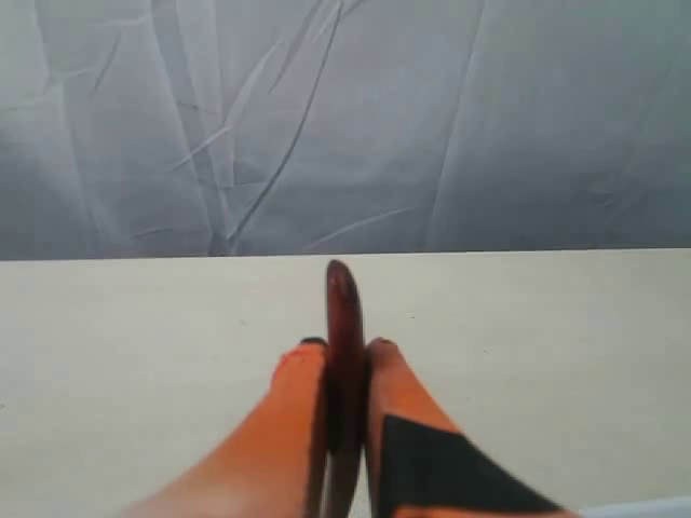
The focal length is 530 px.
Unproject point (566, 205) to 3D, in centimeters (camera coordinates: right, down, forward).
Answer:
(27.8, -3.7, 66.7)

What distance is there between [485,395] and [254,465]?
13.77 inches

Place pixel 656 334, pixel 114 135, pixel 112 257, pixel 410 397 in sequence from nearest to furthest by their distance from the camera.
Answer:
pixel 410 397
pixel 656 334
pixel 114 135
pixel 112 257

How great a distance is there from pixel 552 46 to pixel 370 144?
0.21m

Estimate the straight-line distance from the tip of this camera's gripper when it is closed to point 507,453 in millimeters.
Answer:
278

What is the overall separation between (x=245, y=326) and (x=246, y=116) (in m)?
0.23

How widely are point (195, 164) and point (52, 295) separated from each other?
0.656 ft

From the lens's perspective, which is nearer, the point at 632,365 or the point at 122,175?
the point at 632,365

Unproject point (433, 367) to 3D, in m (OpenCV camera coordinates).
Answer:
(0.068, 0.100, 0.404)

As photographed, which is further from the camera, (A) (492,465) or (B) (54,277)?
(B) (54,277)

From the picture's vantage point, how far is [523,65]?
549mm

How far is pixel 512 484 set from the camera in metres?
0.07

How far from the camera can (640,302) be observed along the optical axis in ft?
1.68

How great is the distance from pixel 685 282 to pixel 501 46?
30.7 centimetres

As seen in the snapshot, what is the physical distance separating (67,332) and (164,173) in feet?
0.72

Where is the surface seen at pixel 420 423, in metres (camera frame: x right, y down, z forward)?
(0.012, 0.029, 0.082)

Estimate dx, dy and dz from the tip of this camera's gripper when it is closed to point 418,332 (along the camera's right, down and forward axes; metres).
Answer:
(0.059, 0.048, 0.313)

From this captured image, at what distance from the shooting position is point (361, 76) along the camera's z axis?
0.53 m

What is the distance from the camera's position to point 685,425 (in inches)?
15.46

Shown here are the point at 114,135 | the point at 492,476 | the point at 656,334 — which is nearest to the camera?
the point at 492,476

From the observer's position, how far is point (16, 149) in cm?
51.2

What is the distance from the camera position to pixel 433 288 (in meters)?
0.48

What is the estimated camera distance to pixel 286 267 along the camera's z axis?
1.565ft

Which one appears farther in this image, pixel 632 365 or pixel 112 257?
pixel 112 257

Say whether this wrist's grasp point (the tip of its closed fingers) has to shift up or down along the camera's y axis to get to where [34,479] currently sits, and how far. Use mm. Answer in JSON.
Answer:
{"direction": "down", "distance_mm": 102}

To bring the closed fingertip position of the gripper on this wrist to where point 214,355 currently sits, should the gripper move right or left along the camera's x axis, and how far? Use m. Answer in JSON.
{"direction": "left", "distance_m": 0.094}

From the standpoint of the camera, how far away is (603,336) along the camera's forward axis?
0.46m
